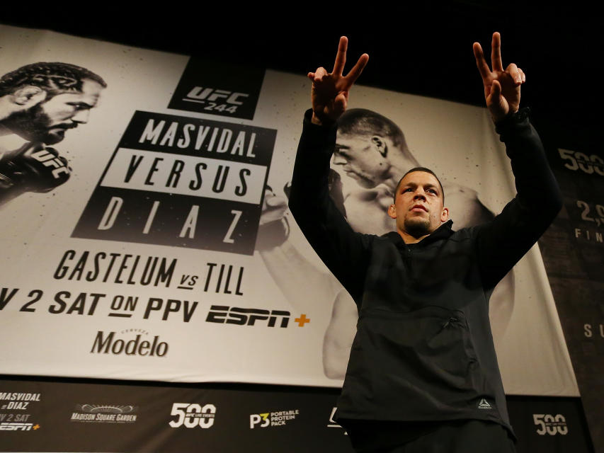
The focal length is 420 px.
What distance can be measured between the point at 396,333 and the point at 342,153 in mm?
1746

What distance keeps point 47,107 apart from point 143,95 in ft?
1.76

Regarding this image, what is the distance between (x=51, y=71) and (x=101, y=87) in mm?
331

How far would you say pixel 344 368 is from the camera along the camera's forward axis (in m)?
1.87

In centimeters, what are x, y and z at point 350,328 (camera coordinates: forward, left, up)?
(197, -23, -48)

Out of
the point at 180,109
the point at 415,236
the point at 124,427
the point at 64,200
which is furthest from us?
the point at 180,109

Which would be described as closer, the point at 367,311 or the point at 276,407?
the point at 367,311

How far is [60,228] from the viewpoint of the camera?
1.99 metres

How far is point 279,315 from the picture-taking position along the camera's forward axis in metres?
1.94

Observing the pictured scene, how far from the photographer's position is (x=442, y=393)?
2.63 feet

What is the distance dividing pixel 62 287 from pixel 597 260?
2.91m

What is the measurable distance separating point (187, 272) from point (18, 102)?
1.49 meters

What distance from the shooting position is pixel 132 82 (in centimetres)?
263

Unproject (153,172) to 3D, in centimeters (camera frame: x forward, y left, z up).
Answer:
(227, 82, 30)

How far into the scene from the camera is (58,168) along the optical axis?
7.16 feet

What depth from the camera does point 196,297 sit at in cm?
190

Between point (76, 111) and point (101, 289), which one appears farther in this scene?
point (76, 111)

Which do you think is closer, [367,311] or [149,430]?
[367,311]

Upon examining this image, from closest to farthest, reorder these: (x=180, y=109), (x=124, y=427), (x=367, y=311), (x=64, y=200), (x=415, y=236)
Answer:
1. (x=367, y=311)
2. (x=415, y=236)
3. (x=124, y=427)
4. (x=64, y=200)
5. (x=180, y=109)

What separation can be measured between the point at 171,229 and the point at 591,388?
2229 mm

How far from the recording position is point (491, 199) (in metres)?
2.55

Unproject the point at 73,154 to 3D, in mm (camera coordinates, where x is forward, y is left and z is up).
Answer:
(2251, 1249, 392)

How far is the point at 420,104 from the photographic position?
9.71 feet
